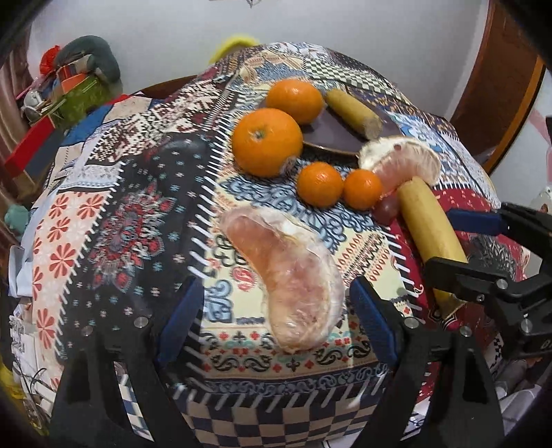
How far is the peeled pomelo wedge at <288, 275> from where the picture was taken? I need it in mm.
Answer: 115 mm.
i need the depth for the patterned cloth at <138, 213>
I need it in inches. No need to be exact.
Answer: 6 in.
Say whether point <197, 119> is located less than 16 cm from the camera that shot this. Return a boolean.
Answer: False
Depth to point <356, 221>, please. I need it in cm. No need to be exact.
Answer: 16 cm.
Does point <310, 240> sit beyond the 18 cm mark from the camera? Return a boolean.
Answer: False
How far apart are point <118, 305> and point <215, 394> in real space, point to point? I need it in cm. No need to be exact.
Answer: 9 cm.
